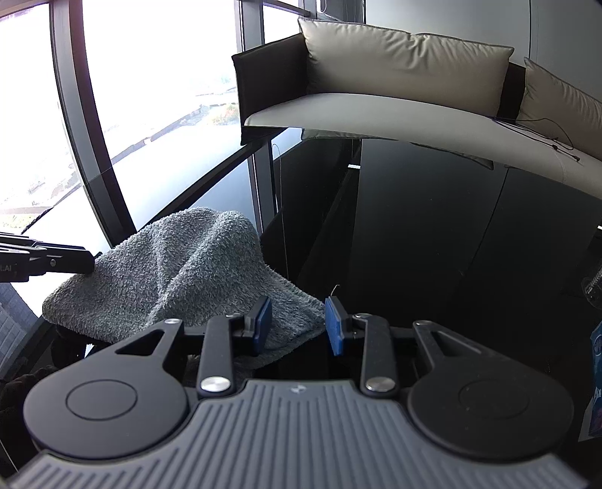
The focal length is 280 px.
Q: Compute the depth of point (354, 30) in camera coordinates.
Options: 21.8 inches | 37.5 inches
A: 37.5 inches
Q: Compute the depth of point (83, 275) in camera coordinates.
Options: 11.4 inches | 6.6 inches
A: 6.6 inches
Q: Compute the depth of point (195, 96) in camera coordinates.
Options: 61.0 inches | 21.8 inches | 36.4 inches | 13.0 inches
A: 61.0 inches
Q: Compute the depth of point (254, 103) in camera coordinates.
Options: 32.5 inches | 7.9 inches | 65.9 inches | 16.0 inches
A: 32.5 inches
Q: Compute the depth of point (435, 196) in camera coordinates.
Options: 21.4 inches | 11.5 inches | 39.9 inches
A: 11.5 inches
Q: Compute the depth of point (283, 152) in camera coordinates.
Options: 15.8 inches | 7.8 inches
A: 15.8 inches
